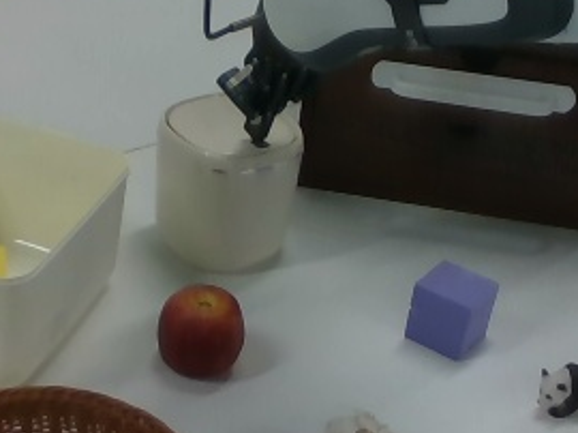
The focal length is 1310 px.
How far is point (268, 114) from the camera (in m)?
1.201
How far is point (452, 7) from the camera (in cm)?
82.8
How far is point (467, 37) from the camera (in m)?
0.832
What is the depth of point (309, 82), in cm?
120.3
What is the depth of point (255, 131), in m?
1.228
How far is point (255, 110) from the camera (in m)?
1.183
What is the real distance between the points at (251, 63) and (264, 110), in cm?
6.4
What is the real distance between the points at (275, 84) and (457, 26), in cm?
34.1
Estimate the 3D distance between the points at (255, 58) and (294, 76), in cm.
5.2
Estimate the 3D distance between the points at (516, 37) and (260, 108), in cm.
41.4
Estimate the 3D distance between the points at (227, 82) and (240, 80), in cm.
1.2
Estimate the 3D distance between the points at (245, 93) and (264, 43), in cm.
5.1
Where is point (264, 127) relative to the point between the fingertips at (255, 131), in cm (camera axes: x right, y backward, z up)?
0.7, 2.2, 0.2
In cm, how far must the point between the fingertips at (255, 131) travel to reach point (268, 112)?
4.7
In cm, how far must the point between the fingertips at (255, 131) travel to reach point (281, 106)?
4.9
